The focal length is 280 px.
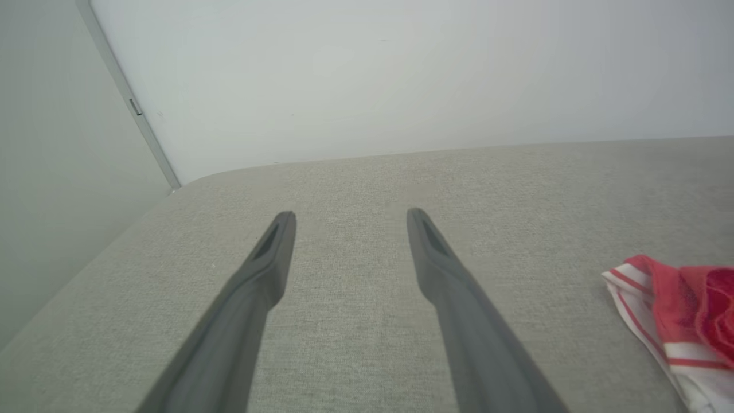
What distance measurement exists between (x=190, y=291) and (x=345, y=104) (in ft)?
1.53

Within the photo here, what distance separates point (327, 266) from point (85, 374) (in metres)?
0.20

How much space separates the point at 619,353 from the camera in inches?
6.61

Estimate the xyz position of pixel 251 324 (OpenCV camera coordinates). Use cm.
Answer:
(-2.8, 3.1, 6.9)

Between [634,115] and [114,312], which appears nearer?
[114,312]

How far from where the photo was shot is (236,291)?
2.77 inches

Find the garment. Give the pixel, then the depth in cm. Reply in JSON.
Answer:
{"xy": [676, 303], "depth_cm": 15.2}

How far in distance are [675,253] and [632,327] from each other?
98mm

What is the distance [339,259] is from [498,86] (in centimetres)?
50.0

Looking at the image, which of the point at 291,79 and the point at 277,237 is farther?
the point at 291,79

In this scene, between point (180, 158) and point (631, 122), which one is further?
point (180, 158)

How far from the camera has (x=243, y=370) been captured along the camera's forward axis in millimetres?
63

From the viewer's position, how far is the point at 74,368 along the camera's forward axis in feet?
0.66

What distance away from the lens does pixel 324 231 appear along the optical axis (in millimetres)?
297

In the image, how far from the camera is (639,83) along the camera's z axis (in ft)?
1.74

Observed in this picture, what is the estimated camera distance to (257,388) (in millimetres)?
177

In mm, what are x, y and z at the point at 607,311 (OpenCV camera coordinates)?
(168, 79, 189)

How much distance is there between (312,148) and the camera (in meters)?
0.66
